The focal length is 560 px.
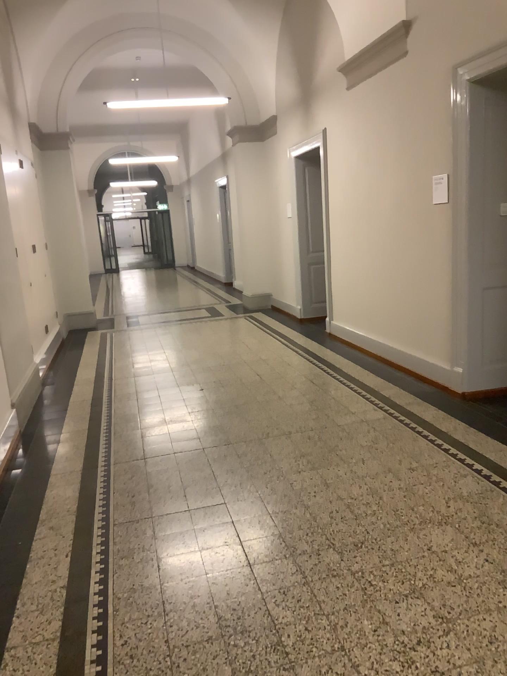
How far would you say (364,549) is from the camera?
2.56m

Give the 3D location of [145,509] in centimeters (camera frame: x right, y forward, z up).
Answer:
(-58, 306, -97)

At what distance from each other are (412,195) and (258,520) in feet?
10.4

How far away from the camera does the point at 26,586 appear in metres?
2.48

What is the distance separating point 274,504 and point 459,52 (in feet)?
11.2

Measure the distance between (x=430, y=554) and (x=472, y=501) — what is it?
1.86 ft

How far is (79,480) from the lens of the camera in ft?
11.4

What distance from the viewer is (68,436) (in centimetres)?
423

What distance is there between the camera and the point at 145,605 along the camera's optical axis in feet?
7.56

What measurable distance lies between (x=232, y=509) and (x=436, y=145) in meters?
3.21

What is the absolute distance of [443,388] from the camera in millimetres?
4695

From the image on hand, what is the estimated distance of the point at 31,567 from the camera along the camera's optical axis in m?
2.62

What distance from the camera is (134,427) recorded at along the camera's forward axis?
14.1 ft

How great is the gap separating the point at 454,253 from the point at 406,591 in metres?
2.75

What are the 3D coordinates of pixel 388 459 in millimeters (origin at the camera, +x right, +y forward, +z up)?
(836, 3467, -794)

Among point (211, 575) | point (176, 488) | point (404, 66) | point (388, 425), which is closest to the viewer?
point (211, 575)

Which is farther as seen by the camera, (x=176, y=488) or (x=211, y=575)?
(x=176, y=488)

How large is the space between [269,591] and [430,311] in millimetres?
3150

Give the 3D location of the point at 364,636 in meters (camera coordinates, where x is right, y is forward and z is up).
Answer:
(0.41, 2.05, -1.11)

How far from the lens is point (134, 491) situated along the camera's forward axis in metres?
3.29

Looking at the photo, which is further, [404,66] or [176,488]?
[404,66]

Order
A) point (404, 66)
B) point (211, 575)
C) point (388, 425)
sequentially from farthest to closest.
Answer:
point (404, 66) → point (388, 425) → point (211, 575)
